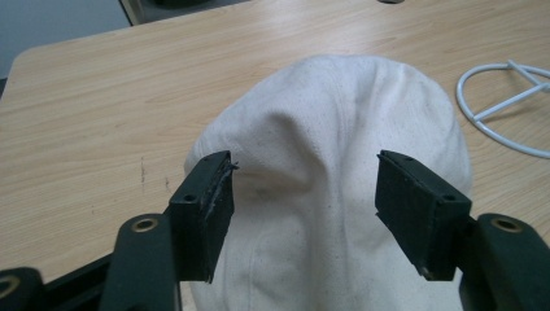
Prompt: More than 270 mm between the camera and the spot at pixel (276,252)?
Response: no

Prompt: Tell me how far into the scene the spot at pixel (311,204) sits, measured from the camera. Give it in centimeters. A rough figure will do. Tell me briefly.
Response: The camera is separated from the spot at pixel (311,204) by 14 cm.

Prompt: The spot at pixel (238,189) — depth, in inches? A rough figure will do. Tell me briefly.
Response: In this image, the depth of the spot at pixel (238,189) is roughly 6 in.

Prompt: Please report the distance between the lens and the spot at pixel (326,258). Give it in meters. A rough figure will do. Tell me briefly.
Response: The spot at pixel (326,258) has a depth from the camera of 0.11 m.

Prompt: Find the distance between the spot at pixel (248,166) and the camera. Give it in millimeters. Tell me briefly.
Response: The spot at pixel (248,166) sits 143 mm from the camera.

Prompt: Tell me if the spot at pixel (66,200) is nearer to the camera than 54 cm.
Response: yes

